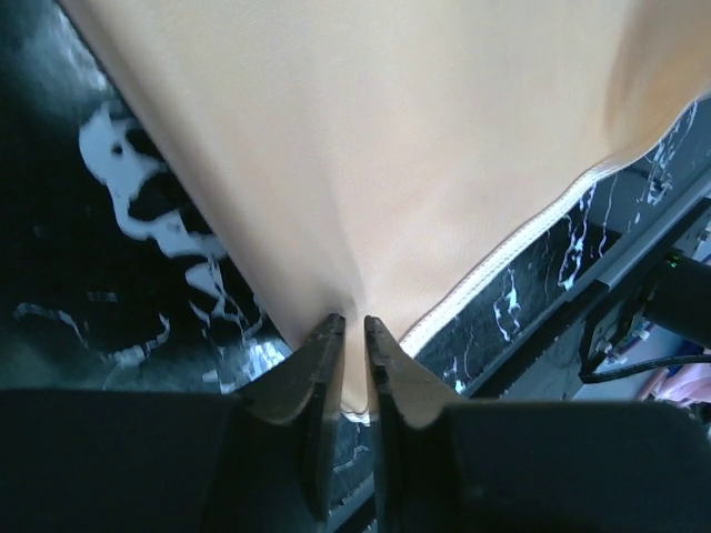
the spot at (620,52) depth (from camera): 20 centimeters
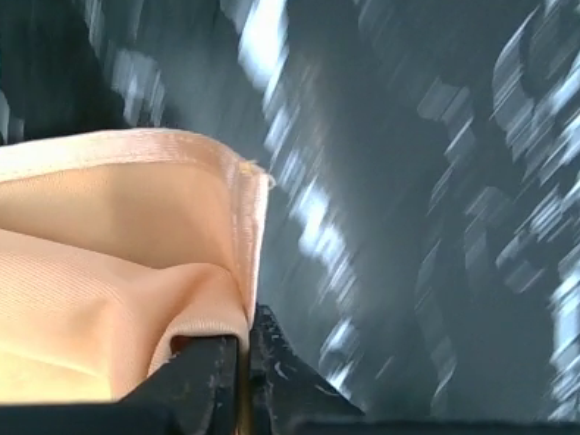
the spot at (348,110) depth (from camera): 17 centimeters
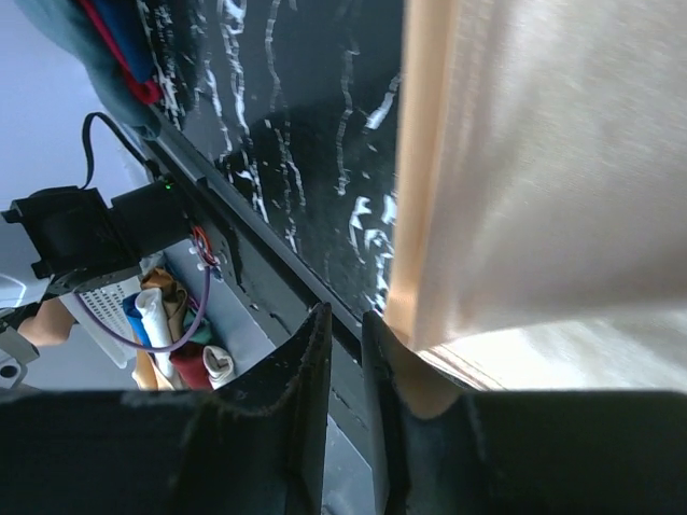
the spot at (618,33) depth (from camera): 8 centimeters
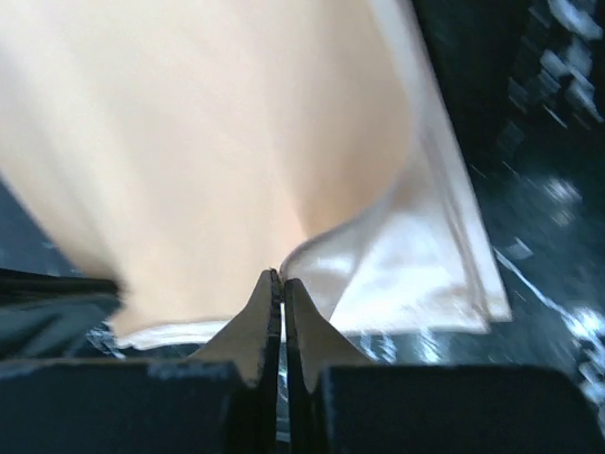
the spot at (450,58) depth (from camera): 13 centimeters
